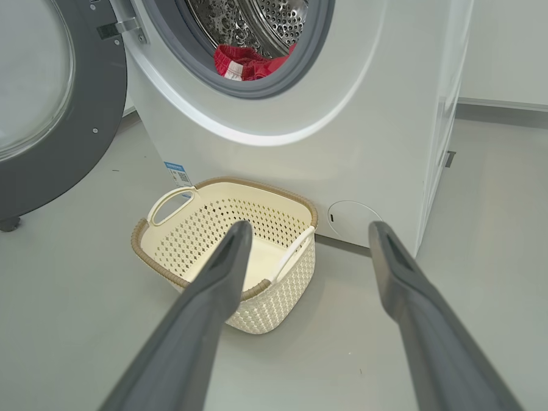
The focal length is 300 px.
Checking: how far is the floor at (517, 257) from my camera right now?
The camera is 50.9 centimetres from the floor at (517, 257).

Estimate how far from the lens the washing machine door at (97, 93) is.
50.6 centimetres or so.

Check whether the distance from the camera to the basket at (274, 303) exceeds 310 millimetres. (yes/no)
Yes.

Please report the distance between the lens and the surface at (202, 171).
Roughly 66.9 centimetres.

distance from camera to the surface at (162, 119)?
Depth: 62.9 centimetres.

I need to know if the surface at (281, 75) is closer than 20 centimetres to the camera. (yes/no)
No.

